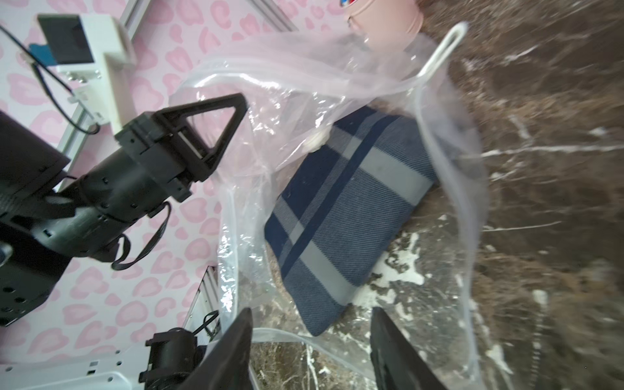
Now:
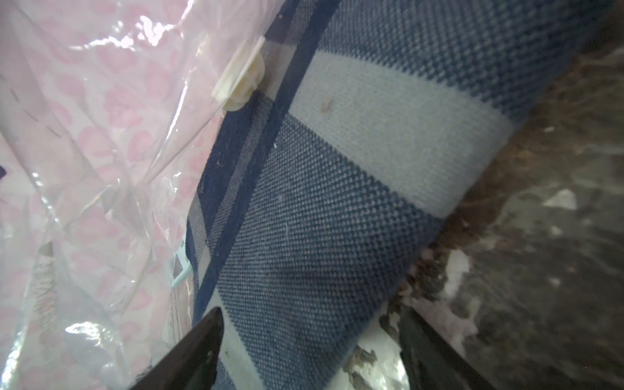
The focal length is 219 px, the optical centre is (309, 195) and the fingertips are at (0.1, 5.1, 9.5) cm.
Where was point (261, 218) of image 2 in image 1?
[343, 207]
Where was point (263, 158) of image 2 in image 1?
[345, 182]
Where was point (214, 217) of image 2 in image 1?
[305, 209]
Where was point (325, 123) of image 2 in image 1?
[378, 174]
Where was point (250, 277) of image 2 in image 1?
[335, 231]
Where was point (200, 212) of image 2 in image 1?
[287, 208]
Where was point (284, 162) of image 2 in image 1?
[357, 185]
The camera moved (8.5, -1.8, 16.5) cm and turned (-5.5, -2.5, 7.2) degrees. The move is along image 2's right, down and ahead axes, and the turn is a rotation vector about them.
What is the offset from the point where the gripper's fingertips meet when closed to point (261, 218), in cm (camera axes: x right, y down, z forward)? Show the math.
Same point in image 1: (343, 207)
Lens distortion: small
With the camera's turn undone = (343, 207) rotated by (5.5, 2.5, -7.2) degrees = (353, 181)
Parallax in x = 353 - 261 = 92 px
Pixels from centre = 353 - 309 = 44 px
Depth = (focal length × move right - pixels from centre × move ahead) / parallax = (219 × 8.5 - 44 × 16.5) / 92 = (1861.5 - 726) / 92 = 1135.5 / 92 = 12.3 cm
Right of the camera = (x - centre x) × depth / focal length = (261 - 309) × 12.3 / 219 = -2.7 cm
Down from the camera = (y - centre y) × depth / focal length = (218 - 195) × 12.3 / 219 = 1.3 cm
Offset = (right, down, depth) - fingertips = (-2.7, 1.3, 12.3) - (0.1, 5.1, 9.5) = (-2.8, -3.8, 2.8) cm
Between the fingers? no
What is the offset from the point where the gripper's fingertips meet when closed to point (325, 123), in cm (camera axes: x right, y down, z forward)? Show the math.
Same point in image 1: (378, 174)
Lens distortion: small
With the camera's turn undone = (378, 174) rotated by (5.5, 2.5, -7.2) degrees = (385, 143)
Parallax in x = 385 - 325 = 60 px
Pixels from centre = 385 - 309 = 76 px
Depth = (focal length × move right - pixels from centre × move ahead) / parallax = (219 × 8.5 - 76 × 16.5) / 60 = (1861.5 - 1254) / 60 = 607.5 / 60 = 10.1 cm
Right of the camera ≈ 0.8 cm
Down from the camera ≈ -3.2 cm
Offset = (right, down, depth) - fingertips = (0.8, -3.2, 10.1) - (0.1, 5.1, 9.5) = (0.7, -8.3, 0.6) cm
Between the fingers? no
